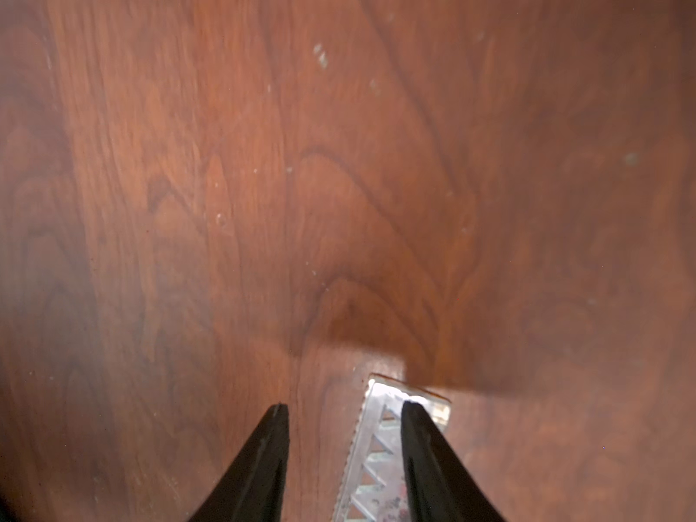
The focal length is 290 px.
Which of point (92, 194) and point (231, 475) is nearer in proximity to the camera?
point (231, 475)

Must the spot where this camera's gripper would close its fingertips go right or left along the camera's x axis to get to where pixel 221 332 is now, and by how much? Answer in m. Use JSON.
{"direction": "left", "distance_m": 0.052}

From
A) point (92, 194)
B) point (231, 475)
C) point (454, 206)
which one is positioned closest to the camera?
point (231, 475)

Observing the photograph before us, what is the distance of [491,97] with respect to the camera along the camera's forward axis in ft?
0.26

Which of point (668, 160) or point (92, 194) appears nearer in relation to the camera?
point (668, 160)

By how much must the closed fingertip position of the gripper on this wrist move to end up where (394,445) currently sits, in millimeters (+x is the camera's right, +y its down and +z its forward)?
(16, 17, 19)

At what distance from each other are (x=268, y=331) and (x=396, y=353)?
0.160 feet

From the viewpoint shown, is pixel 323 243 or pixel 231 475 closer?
pixel 231 475

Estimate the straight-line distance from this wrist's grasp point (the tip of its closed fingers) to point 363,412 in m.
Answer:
0.02

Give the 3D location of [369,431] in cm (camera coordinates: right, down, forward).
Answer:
(0.9, 6.2, 11.5)

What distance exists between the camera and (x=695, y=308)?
83mm

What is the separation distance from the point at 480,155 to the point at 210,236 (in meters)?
0.10

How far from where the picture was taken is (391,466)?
117 mm

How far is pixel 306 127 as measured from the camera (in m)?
0.09

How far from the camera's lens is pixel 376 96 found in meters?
0.09

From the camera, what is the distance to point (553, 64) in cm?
7.6

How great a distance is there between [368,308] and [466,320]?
0.03 m

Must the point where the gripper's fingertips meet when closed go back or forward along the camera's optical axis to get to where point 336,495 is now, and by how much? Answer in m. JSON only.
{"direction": "forward", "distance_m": 0.031}

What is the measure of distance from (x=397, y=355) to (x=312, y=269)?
42 millimetres

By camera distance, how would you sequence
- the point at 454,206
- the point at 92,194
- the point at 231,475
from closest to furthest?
the point at 231,475, the point at 454,206, the point at 92,194

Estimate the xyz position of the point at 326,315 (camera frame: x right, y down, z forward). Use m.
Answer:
(-0.008, 0.018, 0.107)

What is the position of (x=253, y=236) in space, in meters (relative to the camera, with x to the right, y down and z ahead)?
(-0.034, -0.008, 0.105)

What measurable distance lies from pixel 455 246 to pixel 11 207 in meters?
0.18

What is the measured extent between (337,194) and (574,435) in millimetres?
110

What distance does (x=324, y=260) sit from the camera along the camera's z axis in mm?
102

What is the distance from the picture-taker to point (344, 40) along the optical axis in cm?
8.4

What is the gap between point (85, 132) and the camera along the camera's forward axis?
0.11 metres
